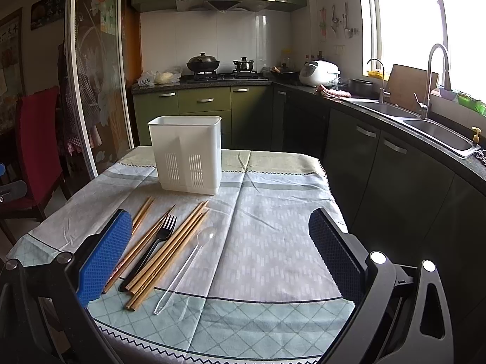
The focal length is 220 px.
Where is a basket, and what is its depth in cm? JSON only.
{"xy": [187, 143], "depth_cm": 41.5}
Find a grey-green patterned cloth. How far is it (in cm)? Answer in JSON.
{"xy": [259, 305], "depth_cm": 22.3}
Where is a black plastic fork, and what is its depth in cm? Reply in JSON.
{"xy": [165, 231], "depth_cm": 35.7}
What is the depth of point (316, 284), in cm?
23.9
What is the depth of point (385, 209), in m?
0.696
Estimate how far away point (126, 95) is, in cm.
164.5
